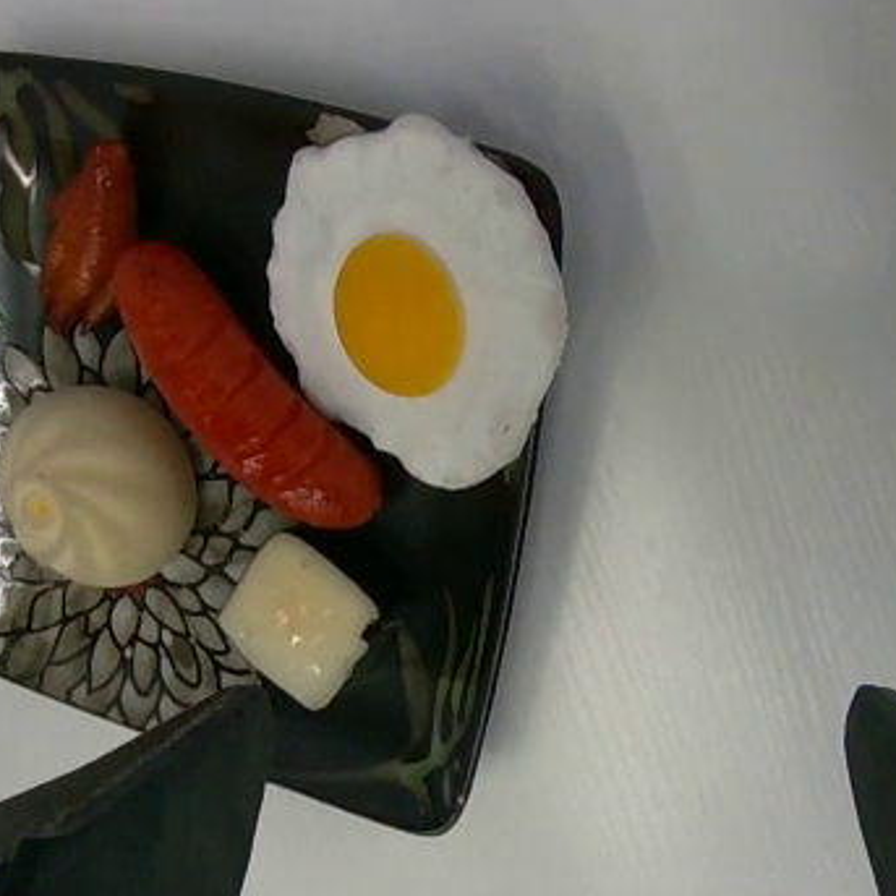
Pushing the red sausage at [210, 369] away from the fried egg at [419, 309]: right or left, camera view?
left
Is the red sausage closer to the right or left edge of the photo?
left
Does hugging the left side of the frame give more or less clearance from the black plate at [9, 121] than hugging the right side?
less
